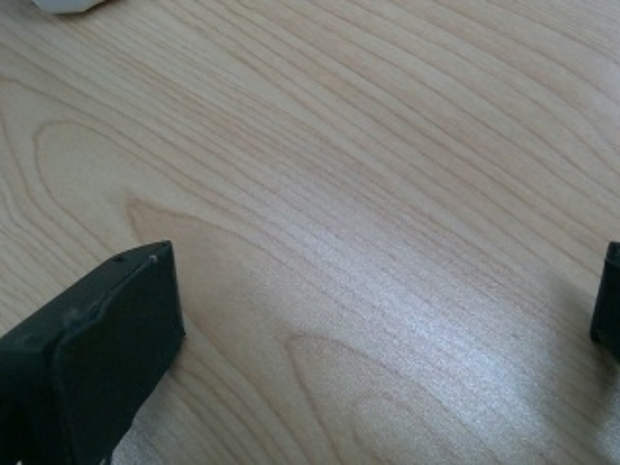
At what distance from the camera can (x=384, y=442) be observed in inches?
3.34

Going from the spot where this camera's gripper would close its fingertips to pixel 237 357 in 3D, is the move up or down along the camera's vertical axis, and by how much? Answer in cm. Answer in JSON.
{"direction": "down", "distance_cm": 2.1}

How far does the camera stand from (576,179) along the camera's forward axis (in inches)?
4.26

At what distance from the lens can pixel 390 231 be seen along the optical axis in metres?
0.106

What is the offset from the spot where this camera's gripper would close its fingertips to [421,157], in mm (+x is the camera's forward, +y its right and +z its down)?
(4, 12, -27)

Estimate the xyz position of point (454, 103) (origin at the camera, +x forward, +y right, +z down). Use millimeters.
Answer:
(123, 43, -39)

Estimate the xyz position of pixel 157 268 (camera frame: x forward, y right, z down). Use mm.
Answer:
(78, -27, 6)

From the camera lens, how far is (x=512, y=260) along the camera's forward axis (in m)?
0.100

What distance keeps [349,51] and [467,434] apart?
0.115m

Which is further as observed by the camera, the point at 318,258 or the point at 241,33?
the point at 241,33

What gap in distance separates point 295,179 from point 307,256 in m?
0.023

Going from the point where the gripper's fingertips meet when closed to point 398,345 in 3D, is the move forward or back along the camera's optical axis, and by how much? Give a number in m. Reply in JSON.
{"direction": "back", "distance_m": 0.018}

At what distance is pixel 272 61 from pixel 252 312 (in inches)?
3.25

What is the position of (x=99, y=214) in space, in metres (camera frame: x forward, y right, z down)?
(0.116, -0.055, -0.005)

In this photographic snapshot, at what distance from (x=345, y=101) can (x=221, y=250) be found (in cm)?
5.8

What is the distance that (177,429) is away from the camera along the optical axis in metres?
0.090

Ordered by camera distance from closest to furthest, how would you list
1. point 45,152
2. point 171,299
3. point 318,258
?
point 171,299, point 318,258, point 45,152

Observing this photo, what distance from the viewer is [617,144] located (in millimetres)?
112

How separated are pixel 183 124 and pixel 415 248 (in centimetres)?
7.6

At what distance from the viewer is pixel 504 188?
10.9cm

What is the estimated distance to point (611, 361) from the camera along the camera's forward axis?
0.286ft

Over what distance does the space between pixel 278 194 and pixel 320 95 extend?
0.037 m

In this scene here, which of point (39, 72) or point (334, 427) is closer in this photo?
point (334, 427)

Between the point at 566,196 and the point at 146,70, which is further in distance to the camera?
the point at 146,70

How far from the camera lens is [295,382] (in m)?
0.092

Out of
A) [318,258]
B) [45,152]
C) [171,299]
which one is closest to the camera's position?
[171,299]

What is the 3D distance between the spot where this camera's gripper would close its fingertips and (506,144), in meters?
0.049
